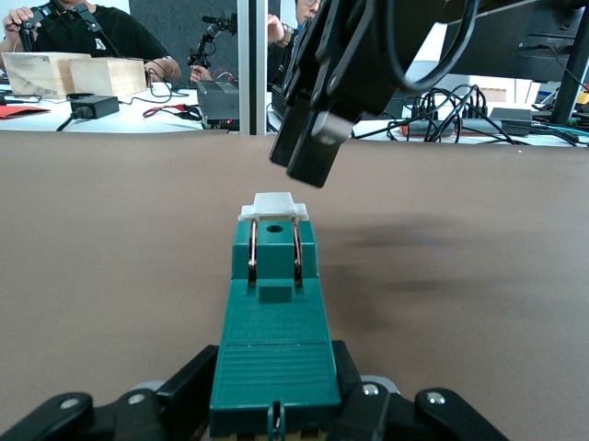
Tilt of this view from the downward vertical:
64°
